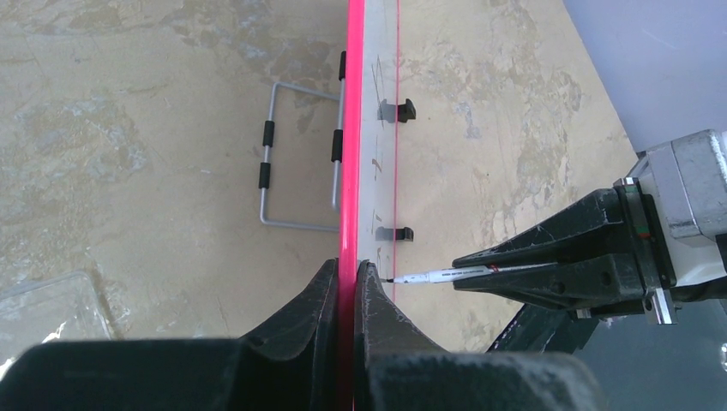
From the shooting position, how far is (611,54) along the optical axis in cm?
66.4

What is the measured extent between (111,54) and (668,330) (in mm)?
942

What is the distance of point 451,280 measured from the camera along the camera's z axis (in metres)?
0.280

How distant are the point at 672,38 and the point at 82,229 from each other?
84.0cm

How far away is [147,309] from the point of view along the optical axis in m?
0.319

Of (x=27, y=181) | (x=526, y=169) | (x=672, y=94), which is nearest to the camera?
(x=27, y=181)

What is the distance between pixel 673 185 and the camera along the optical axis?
151 millimetres

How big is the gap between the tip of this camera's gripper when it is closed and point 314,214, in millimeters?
256

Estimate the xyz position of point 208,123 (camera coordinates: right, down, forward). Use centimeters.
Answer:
(-15.7, -8.3, 35.9)

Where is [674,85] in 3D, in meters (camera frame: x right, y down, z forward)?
(0.526, -0.213, 0.627)

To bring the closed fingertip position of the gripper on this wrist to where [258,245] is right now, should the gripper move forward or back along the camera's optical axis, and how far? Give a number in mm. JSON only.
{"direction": "forward", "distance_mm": 220}

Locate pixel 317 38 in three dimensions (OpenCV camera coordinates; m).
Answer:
(-0.060, -0.197, 0.425)

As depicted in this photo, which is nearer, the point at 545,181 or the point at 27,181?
the point at 27,181

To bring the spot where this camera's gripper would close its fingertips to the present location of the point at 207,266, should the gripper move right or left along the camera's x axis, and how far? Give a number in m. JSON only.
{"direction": "left", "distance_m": 0.145}

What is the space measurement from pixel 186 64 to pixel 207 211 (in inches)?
5.71

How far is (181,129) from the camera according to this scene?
347 mm

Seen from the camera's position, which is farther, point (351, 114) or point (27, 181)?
point (27, 181)

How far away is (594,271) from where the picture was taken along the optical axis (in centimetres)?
20.0

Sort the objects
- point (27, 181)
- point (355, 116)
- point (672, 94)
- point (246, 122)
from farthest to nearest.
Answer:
point (672, 94), point (246, 122), point (27, 181), point (355, 116)

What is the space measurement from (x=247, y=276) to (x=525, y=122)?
46.8cm

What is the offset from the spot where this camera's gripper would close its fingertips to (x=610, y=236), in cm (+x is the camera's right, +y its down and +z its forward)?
(14.4, -0.9, 5.7)

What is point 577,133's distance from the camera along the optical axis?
0.634 m

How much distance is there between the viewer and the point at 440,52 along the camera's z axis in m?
0.509

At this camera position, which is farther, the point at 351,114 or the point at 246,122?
the point at 246,122

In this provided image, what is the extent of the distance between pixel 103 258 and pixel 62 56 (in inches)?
6.92

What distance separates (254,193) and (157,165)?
0.090 m

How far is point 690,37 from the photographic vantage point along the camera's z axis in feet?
1.892
